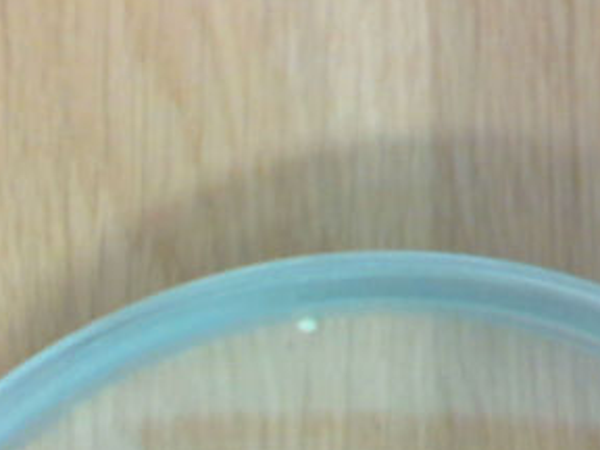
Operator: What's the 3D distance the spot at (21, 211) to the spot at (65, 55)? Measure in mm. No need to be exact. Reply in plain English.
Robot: Around 23mm.
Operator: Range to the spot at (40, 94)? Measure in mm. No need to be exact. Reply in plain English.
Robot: Depth: 180mm.
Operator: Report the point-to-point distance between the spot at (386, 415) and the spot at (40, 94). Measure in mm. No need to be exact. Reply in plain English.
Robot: Roughly 67mm.
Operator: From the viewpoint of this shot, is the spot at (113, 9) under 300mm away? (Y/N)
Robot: Y
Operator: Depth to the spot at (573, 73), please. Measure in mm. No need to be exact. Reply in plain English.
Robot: About 181mm.
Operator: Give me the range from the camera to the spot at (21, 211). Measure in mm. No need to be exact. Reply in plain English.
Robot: Estimated at 179mm.
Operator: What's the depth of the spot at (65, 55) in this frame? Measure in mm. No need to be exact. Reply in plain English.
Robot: The camera is 181mm from the spot at (65, 55).
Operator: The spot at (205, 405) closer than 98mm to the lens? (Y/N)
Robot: N
